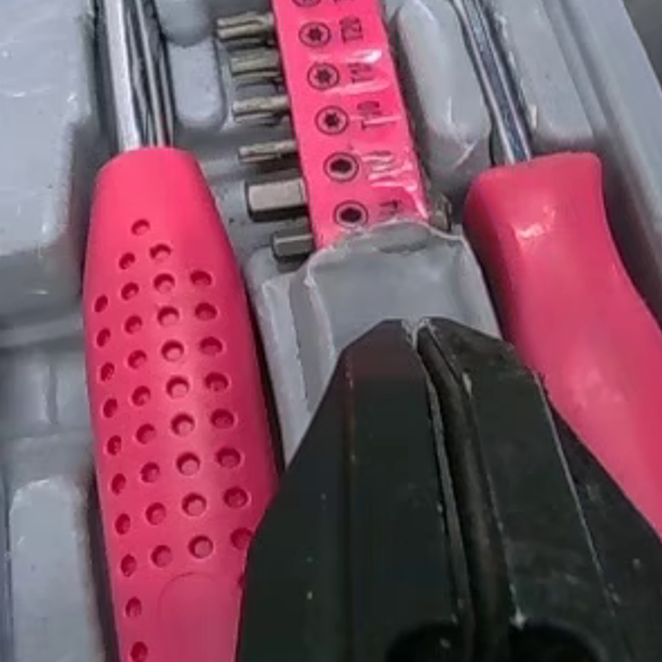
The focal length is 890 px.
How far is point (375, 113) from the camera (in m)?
0.13
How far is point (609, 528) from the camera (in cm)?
6.5
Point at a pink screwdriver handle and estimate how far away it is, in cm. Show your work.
Position in the image: (173, 380)
Opposite edges: (96, 479), (273, 463)
Size in pixels = √((273 − 96)² + (479 − 463)²) = 178 px
True size ≈ 2.1 cm
Depth = focal length × true size / size in pixels = 890 × 2.1 / 178 = 10.5 cm
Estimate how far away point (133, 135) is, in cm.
12.5
